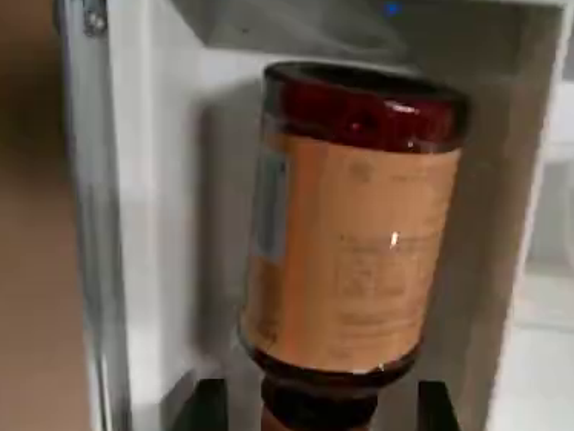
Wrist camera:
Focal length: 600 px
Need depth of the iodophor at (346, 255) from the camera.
The camera sees the iodophor at (346, 255) at a depth of 4.6 inches.
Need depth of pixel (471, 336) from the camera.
The camera sees pixel (471, 336) at a depth of 6.3 inches.
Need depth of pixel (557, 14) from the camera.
The camera sees pixel (557, 14) at a depth of 4.1 inches.
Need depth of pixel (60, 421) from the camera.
The camera sees pixel (60, 421) at a depth of 12.0 inches.
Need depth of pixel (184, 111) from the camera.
The camera sees pixel (184, 111) at a depth of 5.7 inches.
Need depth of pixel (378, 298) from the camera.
The camera sees pixel (378, 298) at a depth of 4.7 inches.
